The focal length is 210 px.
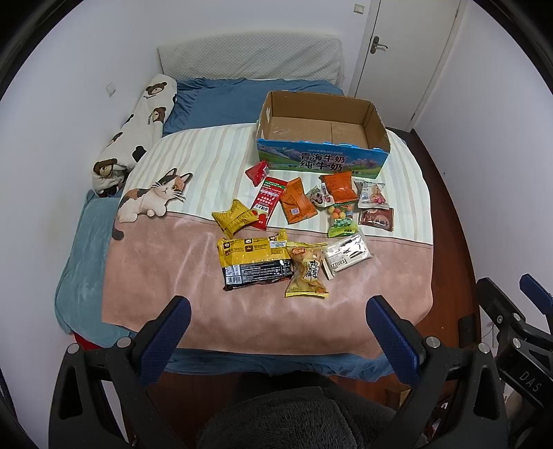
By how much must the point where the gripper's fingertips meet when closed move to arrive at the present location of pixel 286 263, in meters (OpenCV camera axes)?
(0.013, 0.015, 0.231)

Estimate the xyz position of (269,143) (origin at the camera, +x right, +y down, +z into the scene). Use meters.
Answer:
(-0.018, -0.174, 0.381)

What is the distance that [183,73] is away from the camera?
51.03 inches

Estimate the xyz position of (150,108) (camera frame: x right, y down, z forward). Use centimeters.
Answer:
(-86.7, -85.1, 105.8)

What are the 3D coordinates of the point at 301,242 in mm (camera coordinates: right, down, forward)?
(40, 15, 371)

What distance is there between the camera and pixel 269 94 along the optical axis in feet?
1.505

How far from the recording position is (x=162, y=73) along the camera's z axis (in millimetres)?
1247

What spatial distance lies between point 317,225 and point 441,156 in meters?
2.072

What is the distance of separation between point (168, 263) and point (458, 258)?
1.891 metres

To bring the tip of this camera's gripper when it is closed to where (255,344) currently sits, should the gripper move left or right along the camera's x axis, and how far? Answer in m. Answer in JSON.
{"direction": "left", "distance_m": 0.042}

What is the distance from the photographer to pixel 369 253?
1.168 ft

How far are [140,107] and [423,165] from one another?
247.2 centimetres

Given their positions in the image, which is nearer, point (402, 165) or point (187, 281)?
point (187, 281)

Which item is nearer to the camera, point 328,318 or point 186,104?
point 328,318

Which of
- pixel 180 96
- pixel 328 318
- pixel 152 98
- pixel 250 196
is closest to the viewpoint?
pixel 328 318

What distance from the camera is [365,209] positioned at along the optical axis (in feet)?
1.318

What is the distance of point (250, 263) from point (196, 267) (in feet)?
0.347

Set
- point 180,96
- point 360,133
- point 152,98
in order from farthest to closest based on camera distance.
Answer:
point 180,96, point 152,98, point 360,133

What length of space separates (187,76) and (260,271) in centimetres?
189.1

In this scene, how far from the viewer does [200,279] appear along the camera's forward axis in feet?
1.188

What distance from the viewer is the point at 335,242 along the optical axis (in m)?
0.367

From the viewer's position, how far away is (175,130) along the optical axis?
3.678ft

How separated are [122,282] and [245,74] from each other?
1.778 meters

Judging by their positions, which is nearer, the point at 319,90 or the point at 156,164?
the point at 156,164

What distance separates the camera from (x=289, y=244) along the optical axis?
369mm

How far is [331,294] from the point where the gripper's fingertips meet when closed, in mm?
244

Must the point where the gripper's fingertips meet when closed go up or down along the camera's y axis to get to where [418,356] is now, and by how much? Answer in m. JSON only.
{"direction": "down", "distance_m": 0.023}
